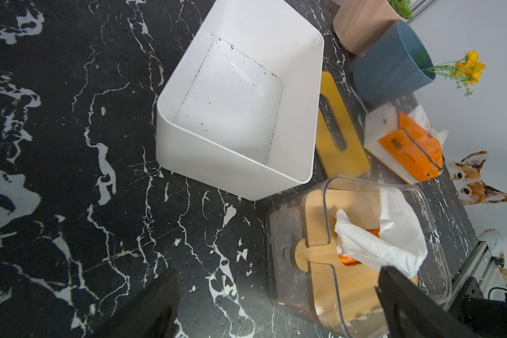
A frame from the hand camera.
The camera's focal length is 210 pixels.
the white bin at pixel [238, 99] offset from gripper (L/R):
left by 6.0 centimeters
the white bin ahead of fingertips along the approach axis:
22.5 centimeters
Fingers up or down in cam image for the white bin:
up
